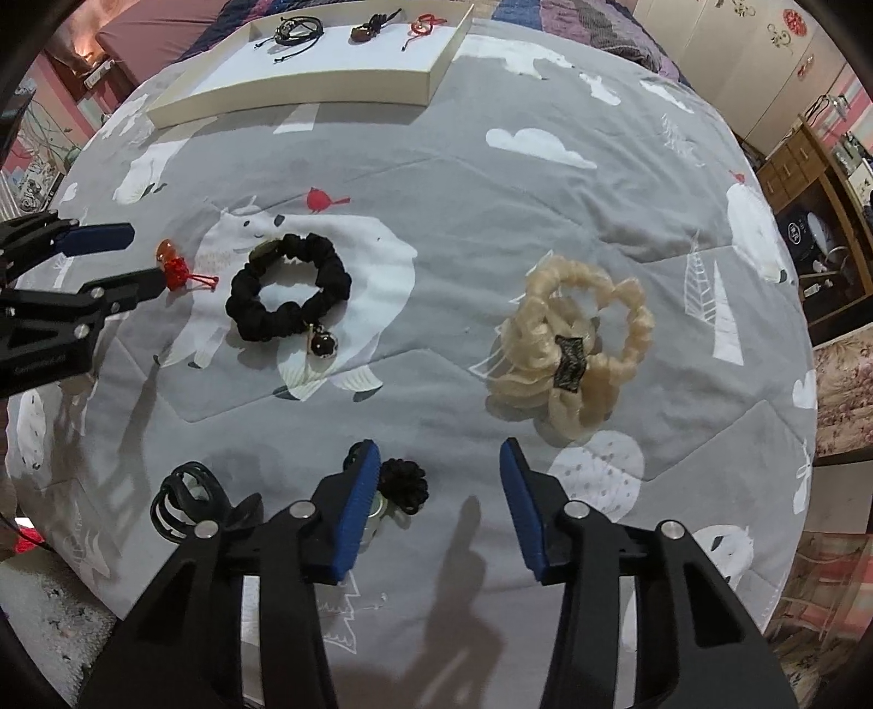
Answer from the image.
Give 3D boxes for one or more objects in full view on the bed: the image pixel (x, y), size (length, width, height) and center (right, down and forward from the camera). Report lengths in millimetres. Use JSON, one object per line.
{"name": "beige hair scrunchie", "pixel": [531, 340], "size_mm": [77, 65, 33], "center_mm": [64, -6, 147]}

